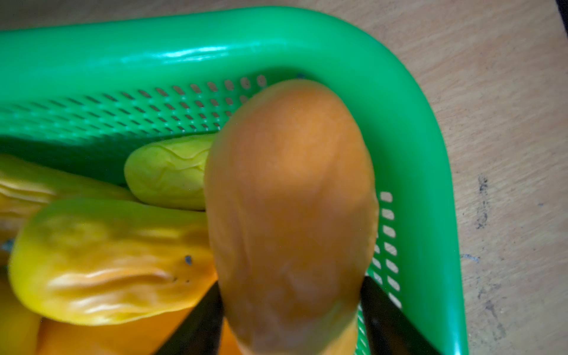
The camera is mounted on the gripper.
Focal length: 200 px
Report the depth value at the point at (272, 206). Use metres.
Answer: 0.071 m
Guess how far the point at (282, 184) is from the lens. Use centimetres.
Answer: 7.0 cm
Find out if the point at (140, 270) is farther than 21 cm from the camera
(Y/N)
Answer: N
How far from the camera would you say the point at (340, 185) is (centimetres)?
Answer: 7.5 cm
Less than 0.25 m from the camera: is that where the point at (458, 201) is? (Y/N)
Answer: Y
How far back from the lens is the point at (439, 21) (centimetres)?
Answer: 16.9 cm
